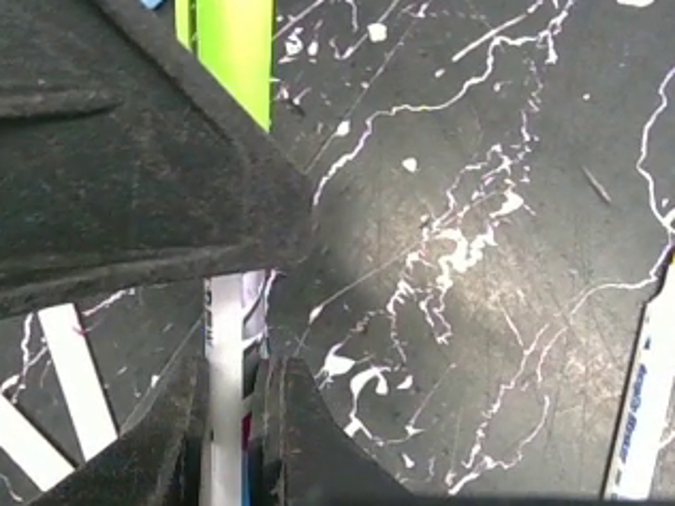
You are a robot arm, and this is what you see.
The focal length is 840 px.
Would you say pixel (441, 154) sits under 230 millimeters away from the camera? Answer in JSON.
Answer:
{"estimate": false}
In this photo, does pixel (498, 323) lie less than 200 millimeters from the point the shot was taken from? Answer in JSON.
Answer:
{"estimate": false}
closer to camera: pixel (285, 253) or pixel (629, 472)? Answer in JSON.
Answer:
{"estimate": "pixel (285, 253)"}
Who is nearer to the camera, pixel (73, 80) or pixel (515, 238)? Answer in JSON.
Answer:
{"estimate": "pixel (73, 80)"}
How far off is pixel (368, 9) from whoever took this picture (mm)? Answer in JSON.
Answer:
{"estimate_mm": 300}
